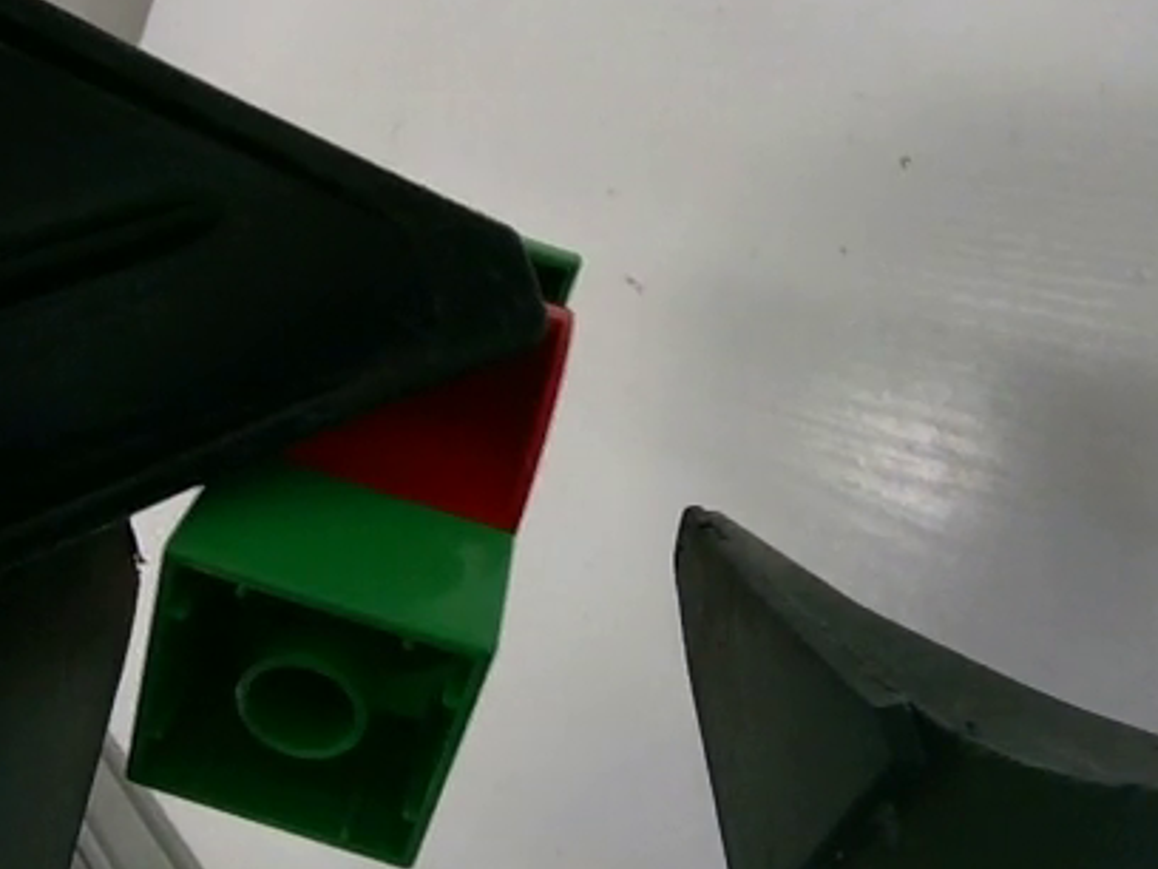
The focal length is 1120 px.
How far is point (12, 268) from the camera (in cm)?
9.7
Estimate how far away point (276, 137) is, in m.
0.11
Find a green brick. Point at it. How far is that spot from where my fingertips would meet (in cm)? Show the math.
Where the fingertips would meet: at (401, 538), depth ~ 14.9 cm
Green brick: at (327, 614), depth ~ 10.7 cm
Forward = object depth - fingertip depth = 10.7 - 14.9 = -4.2 cm
Right of the fingertips ~ -0.5 cm
Down from the fingertips ~ 0.2 cm
Total distance = sqrt(forward**2 + right**2 + down**2) = sqrt((-4.2)**2 + (-0.5)**2 + 0.2**2) = 4.2 cm
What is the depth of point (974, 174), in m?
0.23
